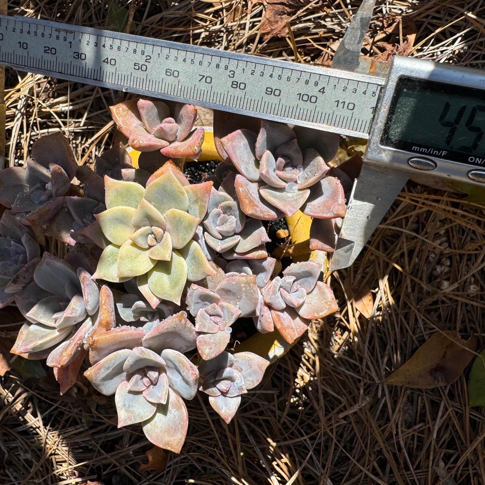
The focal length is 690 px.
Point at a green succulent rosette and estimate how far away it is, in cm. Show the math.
Pixel: (153, 233)
Endpoints: (151, 304), (166, 162)
Size in the image = √((166 - 151)² + (304 - 162)²) = 143 px
Physical size ≈ 4.3 cm
Depth = focal length × physical size / size in the image = 690 × 4.3 / 143 = 20.7 cm
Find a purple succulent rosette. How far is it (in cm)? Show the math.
Pixel: (147, 374)
Endpoints: (106, 286), (179, 451)
Size in the image = √((179 - 106)² + (451 - 286)²) = 180 px
Physical size ≈ 5.4 cm
Depth = focal length × physical size / size in the image = 690 × 5.4 / 180 = 20.7 cm
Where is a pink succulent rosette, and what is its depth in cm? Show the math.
Pixel: (283, 172)
Endpoints: (219, 141), (344, 201)
Size in the image = √((344 - 219)² + (201 - 141)²) = 139 px
Physical size ≈ 4.3 cm
Depth = focal length × physical size / size in the image = 690 × 4.3 / 139 = 21.3 cm
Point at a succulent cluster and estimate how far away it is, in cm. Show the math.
Pixel: (165, 259)
Endpoints: (12, 348), (346, 181)
Size in the image = √((346 - 12)² + (348 - 181)²) = 373 px
Physical size ≈ 11.8 cm
Depth = focal length × physical size / size in the image = 690 × 11.8 / 373 = 21.8 cm
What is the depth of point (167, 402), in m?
0.211
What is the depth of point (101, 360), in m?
0.204
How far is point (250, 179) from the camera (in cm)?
21.6
